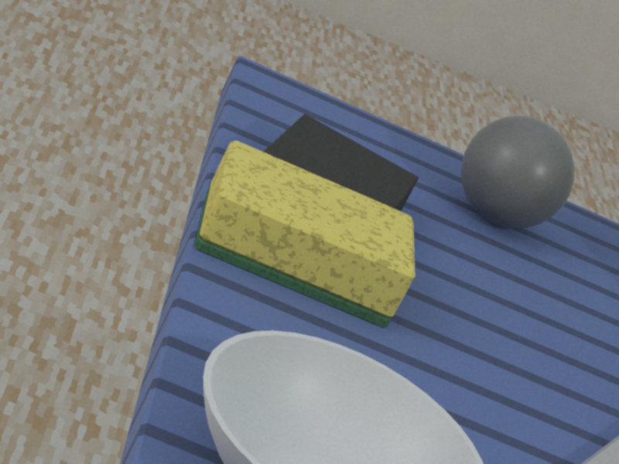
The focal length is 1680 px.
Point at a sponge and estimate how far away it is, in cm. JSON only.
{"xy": [308, 234], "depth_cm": 80.3}
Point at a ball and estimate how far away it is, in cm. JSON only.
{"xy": [518, 172], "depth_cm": 95.9}
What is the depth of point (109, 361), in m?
1.98
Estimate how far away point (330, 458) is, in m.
0.70
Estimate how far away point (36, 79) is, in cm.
254.9
